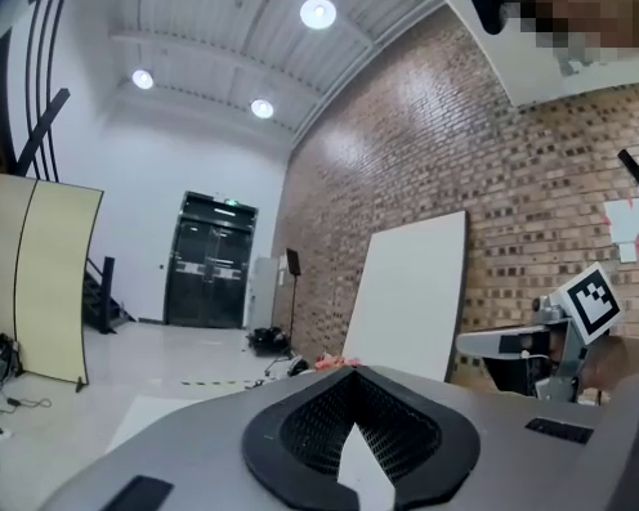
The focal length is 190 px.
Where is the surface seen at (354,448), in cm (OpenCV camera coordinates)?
(7.2, 49.3, 35.6)

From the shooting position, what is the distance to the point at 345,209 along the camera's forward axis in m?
2.426

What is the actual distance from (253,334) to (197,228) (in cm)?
310.3

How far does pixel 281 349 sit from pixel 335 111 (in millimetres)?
4765

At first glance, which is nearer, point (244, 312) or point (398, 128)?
point (398, 128)

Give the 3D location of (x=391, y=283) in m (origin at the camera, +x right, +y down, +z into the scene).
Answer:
(0.524, 0.207, 1.352)

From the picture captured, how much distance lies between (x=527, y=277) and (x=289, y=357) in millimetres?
3278

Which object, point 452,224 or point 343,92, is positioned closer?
point 452,224

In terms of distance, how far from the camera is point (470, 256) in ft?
3.284

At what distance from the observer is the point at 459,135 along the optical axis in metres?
1.177

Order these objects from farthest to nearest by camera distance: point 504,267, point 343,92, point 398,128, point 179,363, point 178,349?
1. point 343,92
2. point 178,349
3. point 179,363
4. point 398,128
5. point 504,267

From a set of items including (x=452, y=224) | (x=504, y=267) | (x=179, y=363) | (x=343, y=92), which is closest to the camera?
(x=504, y=267)

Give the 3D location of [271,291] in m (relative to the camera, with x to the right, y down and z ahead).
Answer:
(-1.108, 0.808, 4.380)

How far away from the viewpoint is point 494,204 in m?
0.908

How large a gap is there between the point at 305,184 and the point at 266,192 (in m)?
2.067

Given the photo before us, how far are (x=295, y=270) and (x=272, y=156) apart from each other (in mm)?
4454

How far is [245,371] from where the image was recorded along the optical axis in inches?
92.72

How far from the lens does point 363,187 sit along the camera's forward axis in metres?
2.174

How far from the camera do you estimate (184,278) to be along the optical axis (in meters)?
4.389

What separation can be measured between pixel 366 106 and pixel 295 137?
11.636 ft

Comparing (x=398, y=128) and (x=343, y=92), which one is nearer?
(x=398, y=128)

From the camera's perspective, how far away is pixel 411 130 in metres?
1.649

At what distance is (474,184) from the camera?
1039mm
